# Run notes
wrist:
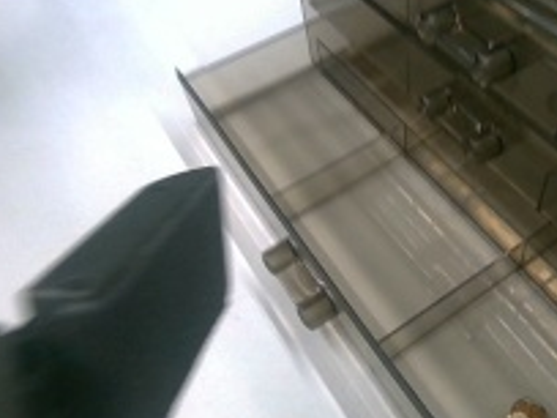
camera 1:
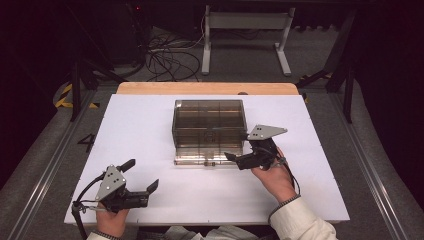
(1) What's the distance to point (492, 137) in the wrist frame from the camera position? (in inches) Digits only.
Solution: 7.2
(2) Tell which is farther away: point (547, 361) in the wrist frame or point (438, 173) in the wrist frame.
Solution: point (438, 173) in the wrist frame
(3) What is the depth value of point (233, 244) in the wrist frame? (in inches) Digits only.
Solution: 9.6
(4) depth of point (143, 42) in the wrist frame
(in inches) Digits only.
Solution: 13.3
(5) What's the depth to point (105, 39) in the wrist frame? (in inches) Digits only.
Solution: 13.5
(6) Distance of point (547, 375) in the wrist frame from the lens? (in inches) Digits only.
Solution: 7.3
